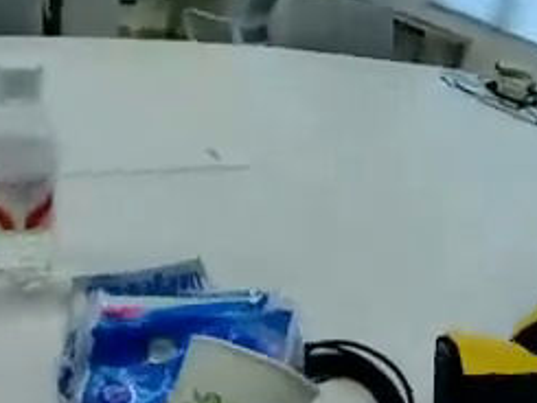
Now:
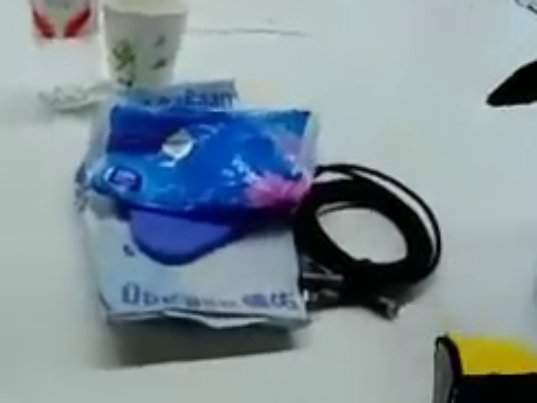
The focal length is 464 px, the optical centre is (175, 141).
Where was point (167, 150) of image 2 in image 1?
[153, 357]
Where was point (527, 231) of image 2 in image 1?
hidden
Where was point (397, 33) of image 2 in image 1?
[339, 150]
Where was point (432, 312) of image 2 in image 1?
out of view
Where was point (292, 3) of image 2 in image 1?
[232, 123]
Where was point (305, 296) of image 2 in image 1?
out of view
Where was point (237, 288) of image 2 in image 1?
out of view
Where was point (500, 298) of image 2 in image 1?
out of view
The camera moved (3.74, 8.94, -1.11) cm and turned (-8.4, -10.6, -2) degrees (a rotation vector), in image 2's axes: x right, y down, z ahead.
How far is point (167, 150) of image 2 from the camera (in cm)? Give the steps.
Same point in image 1: (153, 357)
Lens distortion: too large to triangulate
Depth by eye ~ 29.6 cm
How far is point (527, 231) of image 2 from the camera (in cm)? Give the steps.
Same point in image 1: hidden, so can't triangulate
Depth by eye ~ 28.6 cm
